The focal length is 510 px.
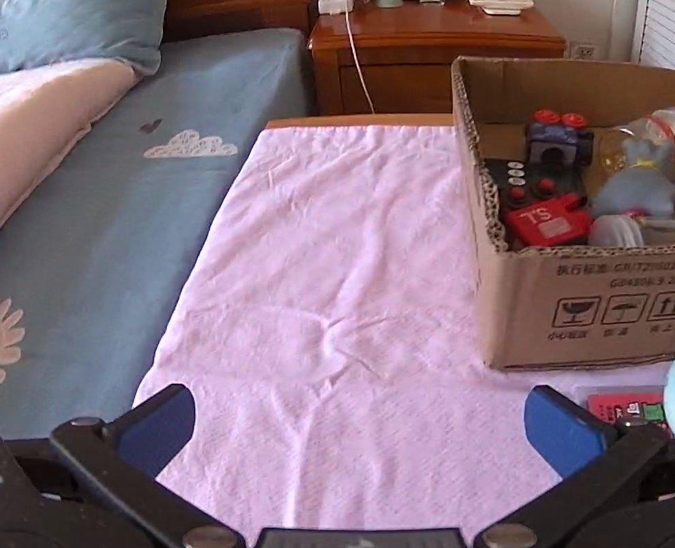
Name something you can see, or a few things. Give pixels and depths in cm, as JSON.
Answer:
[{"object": "bed", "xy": [92, 137], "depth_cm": 68.5}]

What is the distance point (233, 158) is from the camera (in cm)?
60.0

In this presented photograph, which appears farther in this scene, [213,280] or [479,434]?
[213,280]

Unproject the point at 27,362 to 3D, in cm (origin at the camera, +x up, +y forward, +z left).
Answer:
(-7.6, 37.8, 26.9)

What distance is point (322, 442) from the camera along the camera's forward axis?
8.74 inches

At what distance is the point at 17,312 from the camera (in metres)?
0.422

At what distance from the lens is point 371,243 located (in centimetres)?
31.8

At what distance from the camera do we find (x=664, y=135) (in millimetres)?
288

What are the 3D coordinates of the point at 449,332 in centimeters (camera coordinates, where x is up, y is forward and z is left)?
(-3.0, 26.0, -5.8)

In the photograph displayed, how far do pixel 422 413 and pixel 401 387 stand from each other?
0.055ft

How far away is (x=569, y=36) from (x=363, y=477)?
131.5 cm

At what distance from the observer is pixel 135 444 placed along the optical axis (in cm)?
10.4

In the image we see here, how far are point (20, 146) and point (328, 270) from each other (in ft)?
1.631

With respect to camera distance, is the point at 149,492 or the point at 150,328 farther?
the point at 150,328

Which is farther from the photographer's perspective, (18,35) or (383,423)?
(18,35)

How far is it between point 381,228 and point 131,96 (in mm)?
649

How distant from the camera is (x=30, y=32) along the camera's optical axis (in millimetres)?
767

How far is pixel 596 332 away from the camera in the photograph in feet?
0.691
